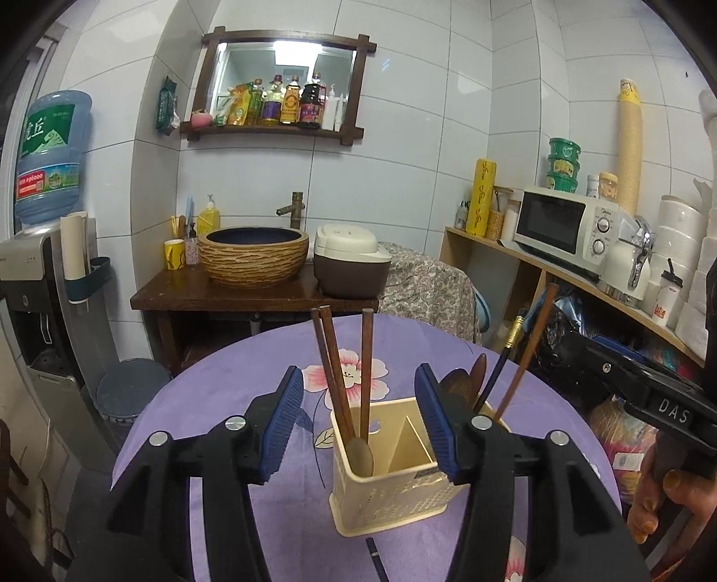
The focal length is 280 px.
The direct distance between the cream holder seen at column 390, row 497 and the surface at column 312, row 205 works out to 111.9 centimetres.
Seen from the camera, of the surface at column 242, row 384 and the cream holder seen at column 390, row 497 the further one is the surface at column 242, row 384.
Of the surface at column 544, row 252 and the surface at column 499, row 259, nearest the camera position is the surface at column 544, row 252.
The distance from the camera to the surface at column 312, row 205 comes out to 111.6 centimetres.
